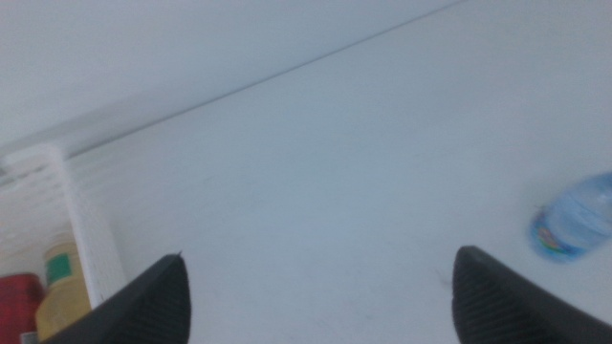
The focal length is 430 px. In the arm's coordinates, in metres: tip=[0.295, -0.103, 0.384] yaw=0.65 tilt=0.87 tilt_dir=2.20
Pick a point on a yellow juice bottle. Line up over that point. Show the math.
Yellow juice bottle: pixel (63, 286)
Spot straight below the gripper: below the image
Offset right in the image ~ -0.247 m
Offset up in the image ~ 0.088 m
Image right, in the arm's axes = (cos(yaw), sin(yaw)) = (cos(0.65), sin(0.65)) = (0.796, 0.605)
Image up, in the arm's axes = (-sin(yaw), cos(yaw)) = (-0.605, 0.796)
Move = offset right * image right + offset up * image up = -0.247 * (0.796, 0.605) + 0.088 * (-0.605, 0.796) = (-0.250, -0.079) m
New position = tip + move = (0.295, -0.103) + (-0.250, -0.079) = (0.045, -0.182) m
Distance to move = sqrt((-0.250)**2 + (-0.079)**2) = 0.262 m
Lined up already (within 0.02 m)? 0.262 >= 0.02, so no
